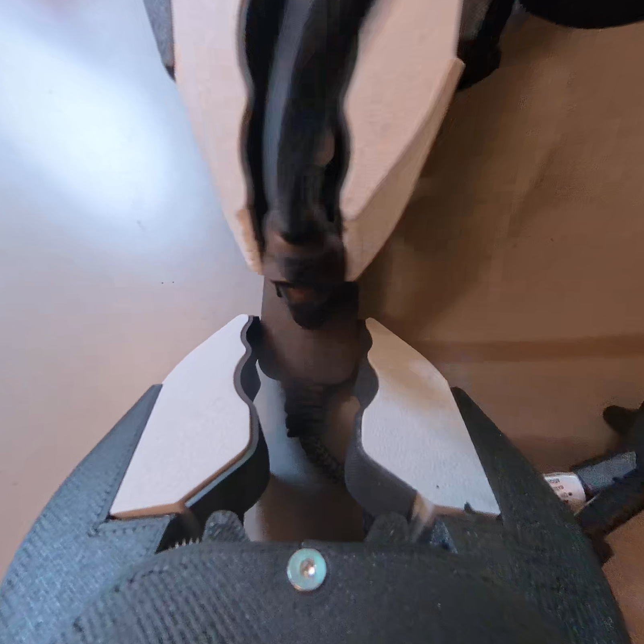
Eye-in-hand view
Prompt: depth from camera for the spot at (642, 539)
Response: About 0.128 m.

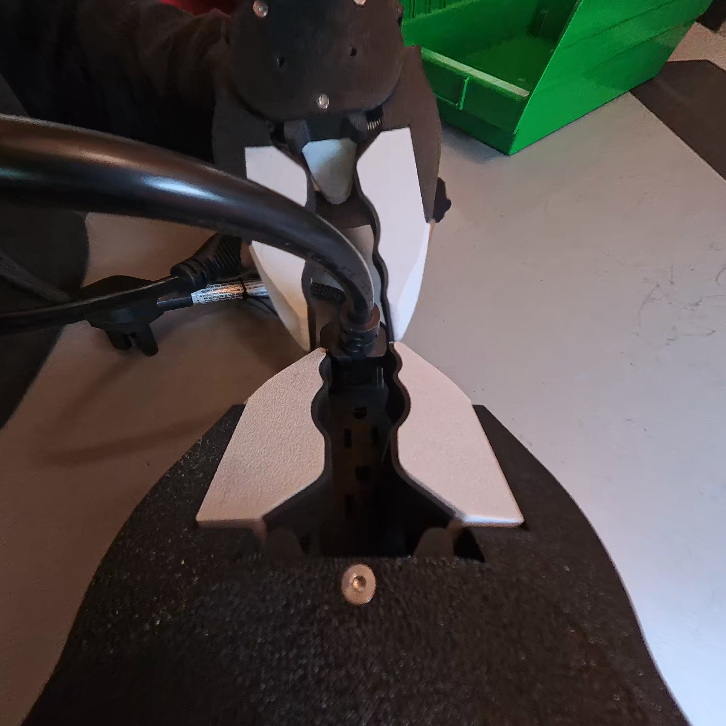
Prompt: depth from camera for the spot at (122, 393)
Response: About 0.183 m.

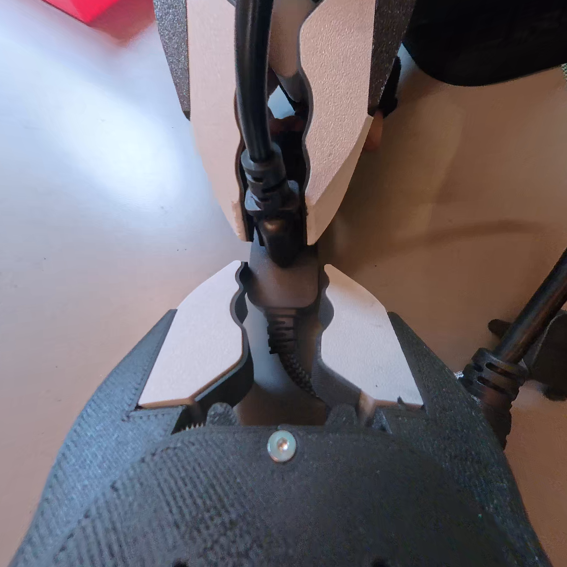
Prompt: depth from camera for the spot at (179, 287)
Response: About 0.159 m.

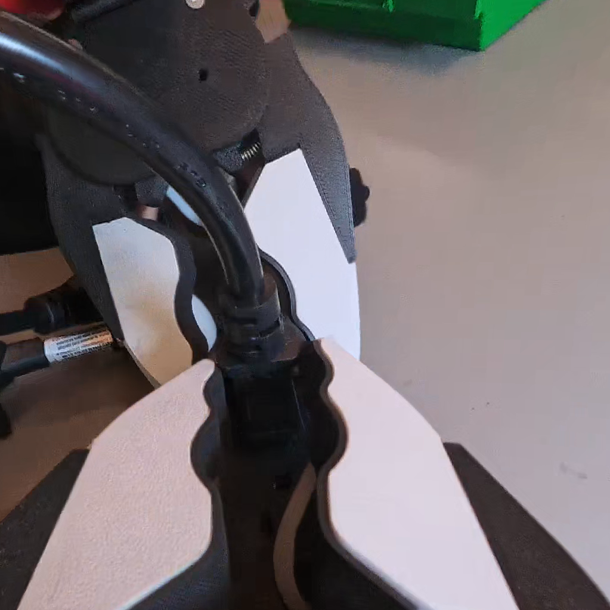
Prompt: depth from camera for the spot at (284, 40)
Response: About 0.163 m.

